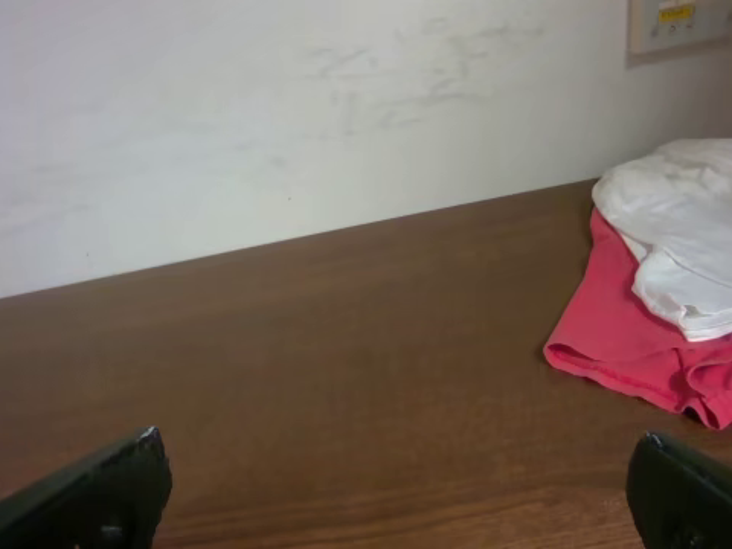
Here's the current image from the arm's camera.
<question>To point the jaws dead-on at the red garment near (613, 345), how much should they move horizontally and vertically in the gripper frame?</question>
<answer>Shift 15 cm to the right and 12 cm down.</answer>
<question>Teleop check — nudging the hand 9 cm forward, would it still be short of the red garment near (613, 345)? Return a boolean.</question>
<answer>True</answer>
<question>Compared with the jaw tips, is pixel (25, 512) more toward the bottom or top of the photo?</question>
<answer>Pixel (25, 512) is closer to the bottom edge than the jaw tips.</answer>
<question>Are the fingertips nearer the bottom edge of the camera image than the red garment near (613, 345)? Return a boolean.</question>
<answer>True.</answer>
